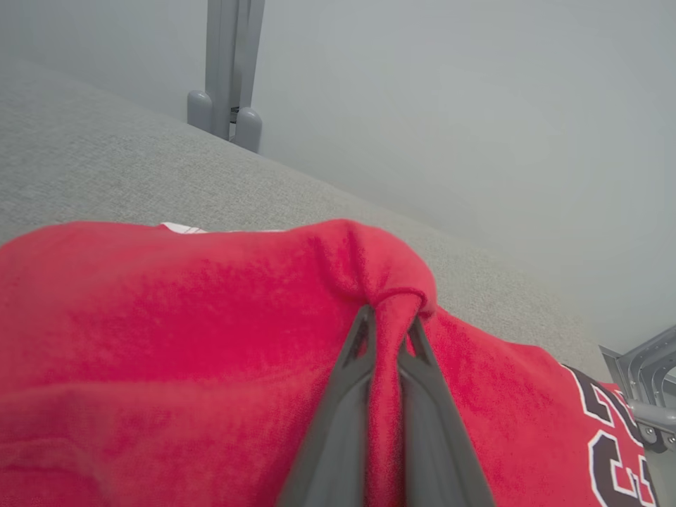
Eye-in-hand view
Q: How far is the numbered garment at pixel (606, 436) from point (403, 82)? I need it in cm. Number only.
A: 48.9
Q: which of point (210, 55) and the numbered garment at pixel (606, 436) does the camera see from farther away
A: point (210, 55)
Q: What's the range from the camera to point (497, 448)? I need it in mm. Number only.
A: 150
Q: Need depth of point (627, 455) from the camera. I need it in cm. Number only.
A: 16.7
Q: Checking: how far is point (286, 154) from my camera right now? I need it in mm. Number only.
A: 639
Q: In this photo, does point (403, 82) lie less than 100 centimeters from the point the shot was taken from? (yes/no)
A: yes
